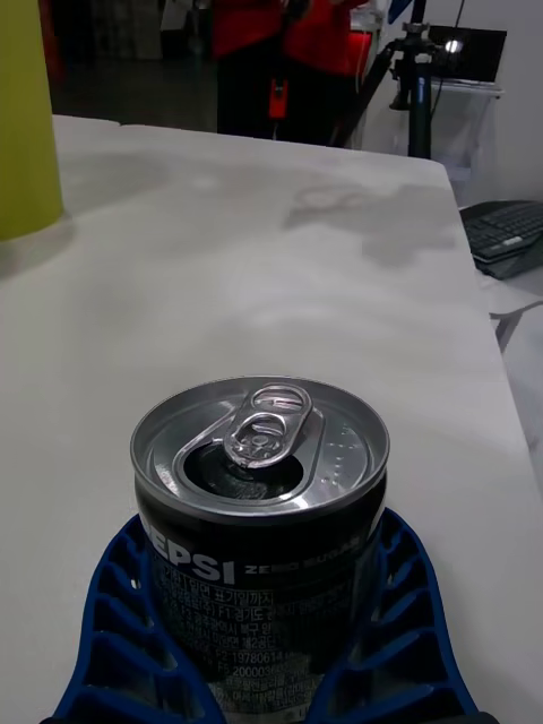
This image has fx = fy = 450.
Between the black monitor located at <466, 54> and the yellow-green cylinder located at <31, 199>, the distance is 217.0 centimetres.
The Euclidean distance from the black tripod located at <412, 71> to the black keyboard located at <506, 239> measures 55.2 centimetres.
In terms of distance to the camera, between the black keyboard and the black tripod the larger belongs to the black tripod.
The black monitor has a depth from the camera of 189.3 centimetres.
